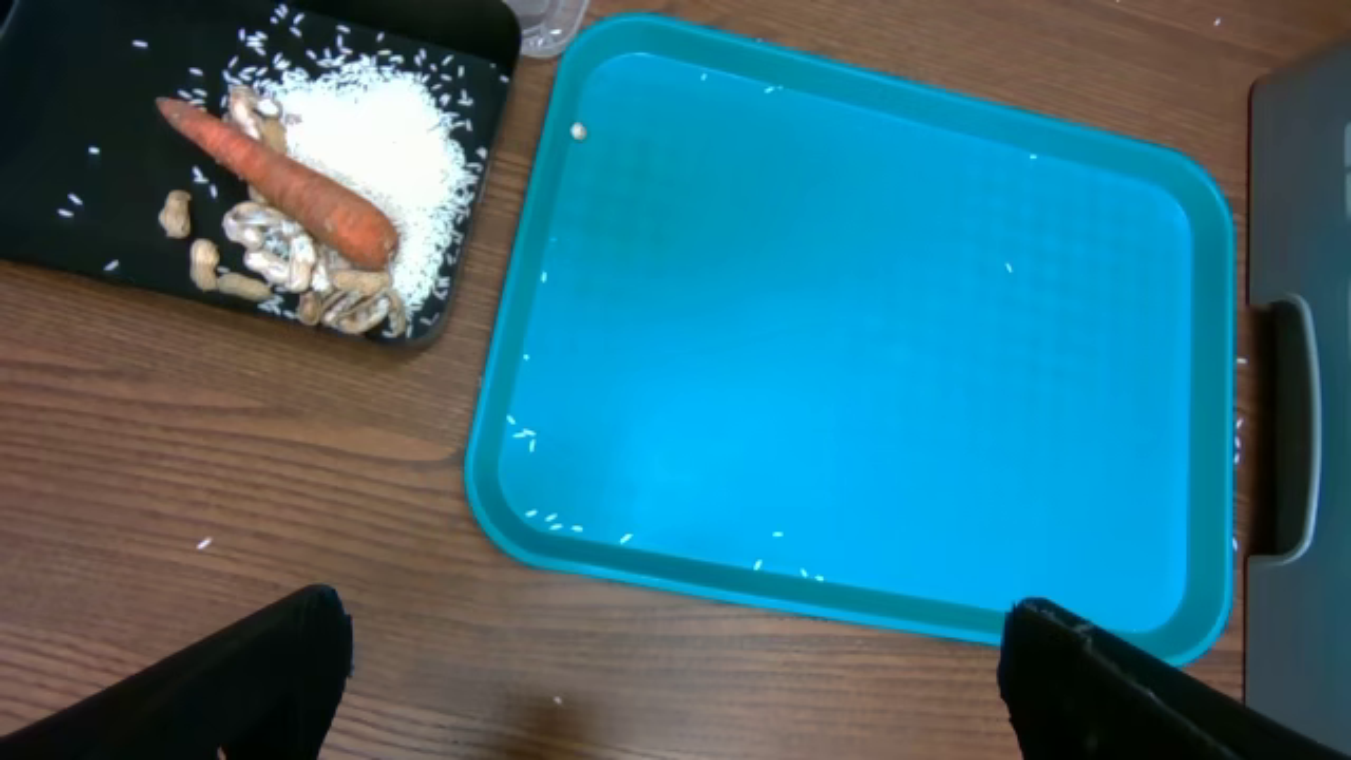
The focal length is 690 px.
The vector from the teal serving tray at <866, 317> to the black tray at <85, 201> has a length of 0.402 m.
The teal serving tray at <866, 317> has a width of 0.416 m.
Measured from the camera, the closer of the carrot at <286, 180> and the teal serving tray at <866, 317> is the carrot.
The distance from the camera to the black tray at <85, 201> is 0.333 m.
